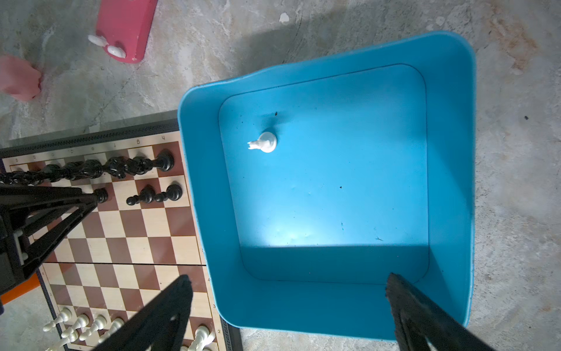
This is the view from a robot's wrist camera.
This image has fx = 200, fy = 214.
Which way, right or left, is the wrong direction to pan the camera to centre the board @ (x=131, y=247)? Answer in JSON.
=> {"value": "right"}
Where would you grab the board @ (x=131, y=247), its right or left side, to pull it in toward the middle of the image? Answer in JSON.
=> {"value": "right"}
